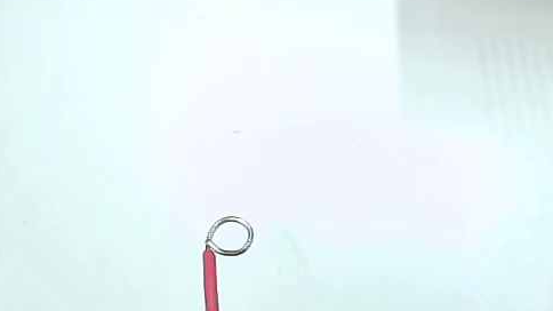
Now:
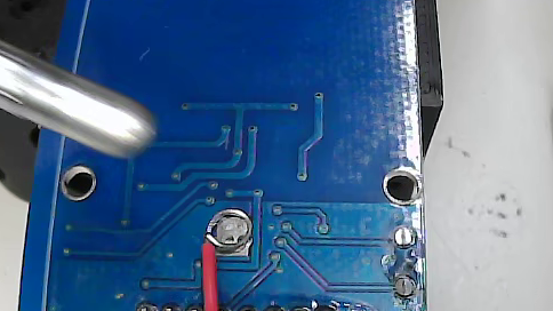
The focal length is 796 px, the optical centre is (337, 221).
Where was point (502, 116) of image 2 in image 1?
out of view
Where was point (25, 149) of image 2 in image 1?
out of view
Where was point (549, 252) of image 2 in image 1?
out of view
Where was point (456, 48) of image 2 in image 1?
out of view
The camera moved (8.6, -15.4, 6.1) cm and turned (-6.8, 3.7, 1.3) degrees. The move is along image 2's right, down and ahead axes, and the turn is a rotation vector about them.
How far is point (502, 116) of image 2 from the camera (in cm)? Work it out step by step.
Match in image 1: out of view, so can't triangulate
Depth: about 25.3 cm
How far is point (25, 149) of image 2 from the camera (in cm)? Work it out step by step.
Match in image 1: out of view, so can't triangulate
Depth: about 19.9 cm
